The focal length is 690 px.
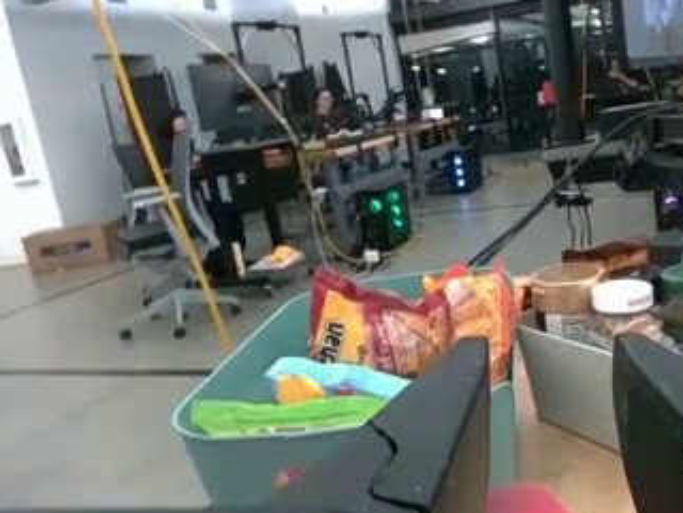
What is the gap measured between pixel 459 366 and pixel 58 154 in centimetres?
681.5

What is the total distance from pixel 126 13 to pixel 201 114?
2060mm

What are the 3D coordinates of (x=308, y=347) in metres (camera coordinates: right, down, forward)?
(-0.021, 0.065, 0.512)

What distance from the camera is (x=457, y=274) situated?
53.9 centimetres

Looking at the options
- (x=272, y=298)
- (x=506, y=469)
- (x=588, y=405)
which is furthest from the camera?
(x=272, y=298)

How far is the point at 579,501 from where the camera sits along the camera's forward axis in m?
0.43

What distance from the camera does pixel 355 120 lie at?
5.37m

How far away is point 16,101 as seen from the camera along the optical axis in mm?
6317

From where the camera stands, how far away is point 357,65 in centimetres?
590.1

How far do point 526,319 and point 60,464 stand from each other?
256.2 cm

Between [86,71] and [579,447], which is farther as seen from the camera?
[86,71]

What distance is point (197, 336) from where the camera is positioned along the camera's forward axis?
156.18 inches

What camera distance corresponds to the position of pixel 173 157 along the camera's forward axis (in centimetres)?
416.3

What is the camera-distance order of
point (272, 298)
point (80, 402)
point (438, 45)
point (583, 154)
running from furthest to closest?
point (438, 45) → point (272, 298) → point (80, 402) → point (583, 154)

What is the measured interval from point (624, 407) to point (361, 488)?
0.05 meters

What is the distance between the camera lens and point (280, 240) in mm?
5070

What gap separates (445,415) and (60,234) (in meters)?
6.61

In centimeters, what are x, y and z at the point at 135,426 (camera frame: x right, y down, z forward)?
(-78.3, 66.3, 293.9)

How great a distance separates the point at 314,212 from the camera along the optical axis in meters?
4.82

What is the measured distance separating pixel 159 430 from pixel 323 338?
250.3cm

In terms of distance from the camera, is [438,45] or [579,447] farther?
[438,45]

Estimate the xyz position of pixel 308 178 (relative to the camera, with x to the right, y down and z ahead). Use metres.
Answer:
(-0.201, -0.525, 4.783)

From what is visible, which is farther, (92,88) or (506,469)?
(92,88)
